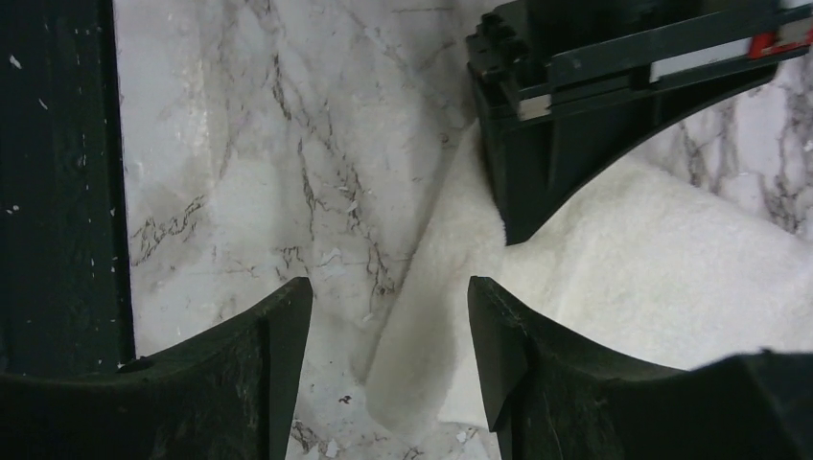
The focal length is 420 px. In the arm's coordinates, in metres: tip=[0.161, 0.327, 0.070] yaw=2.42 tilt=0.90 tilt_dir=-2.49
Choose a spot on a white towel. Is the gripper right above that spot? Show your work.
White towel: pixel (673, 277)
Spot straight below the gripper: (366, 270)
Error right in the picture ≈ 0.172 m
Error up in the picture ≈ -0.007 m
Picture right, in the arm's axes = (cos(yaw), sin(yaw)) = (cos(2.42), sin(2.42)) = (-0.751, 0.661)
Picture up, in the arm's axes = (-sin(yaw), cos(yaw)) = (-0.661, -0.751)
Move = error right × picture right + error up × picture up = 0.172 × (-0.751, 0.661) + (-0.007) × (-0.661, -0.751) = (-0.125, 0.119) m
Goal = tip + move = (0.161, 0.327) + (-0.125, 0.119) = (0.036, 0.446) m
Length of the move = √((-0.125)² + 0.119²) = 0.173 m
Lined up (within 0.02 m)? 0.173 ≥ 0.02, so no
